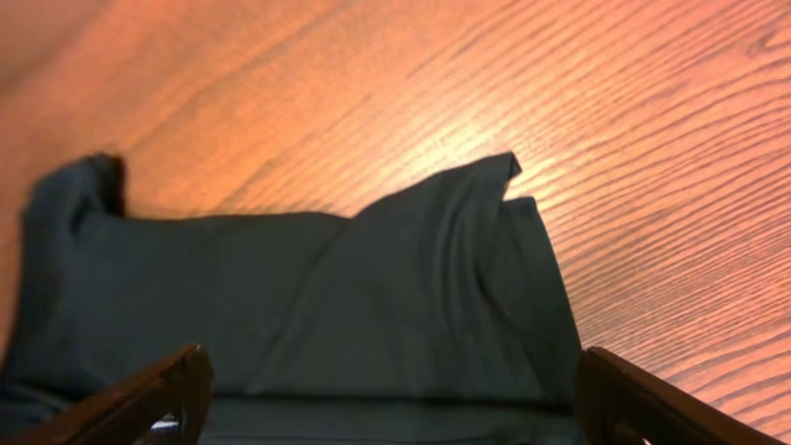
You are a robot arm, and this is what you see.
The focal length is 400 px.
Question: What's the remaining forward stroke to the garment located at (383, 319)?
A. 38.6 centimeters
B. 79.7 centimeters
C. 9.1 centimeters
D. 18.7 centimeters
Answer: D. 18.7 centimeters

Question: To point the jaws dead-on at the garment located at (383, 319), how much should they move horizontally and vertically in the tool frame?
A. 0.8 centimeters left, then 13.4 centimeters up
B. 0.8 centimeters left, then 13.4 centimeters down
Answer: B. 0.8 centimeters left, then 13.4 centimeters down

